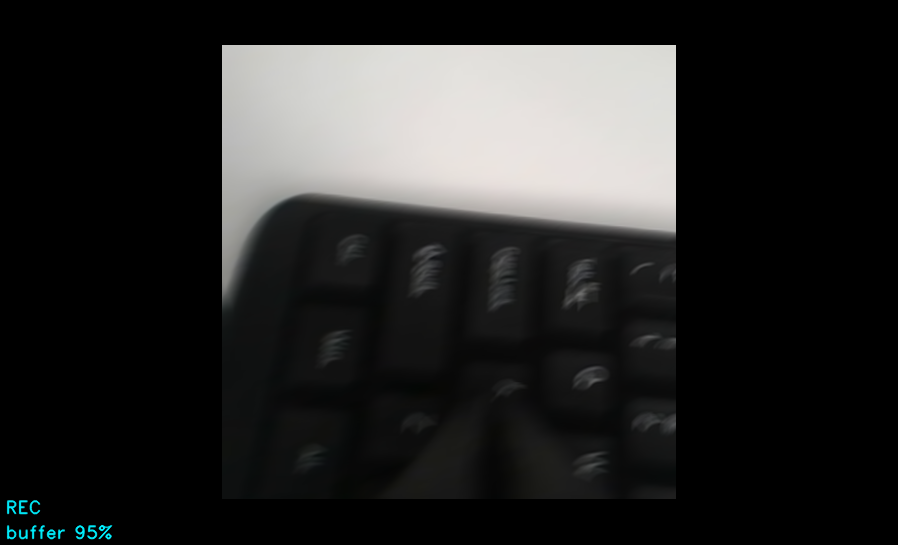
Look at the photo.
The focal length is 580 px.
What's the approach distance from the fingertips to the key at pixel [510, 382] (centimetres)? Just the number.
1.6
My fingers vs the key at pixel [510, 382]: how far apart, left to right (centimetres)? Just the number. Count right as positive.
+0.5
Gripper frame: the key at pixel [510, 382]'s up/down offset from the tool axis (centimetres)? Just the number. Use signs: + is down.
-1.1
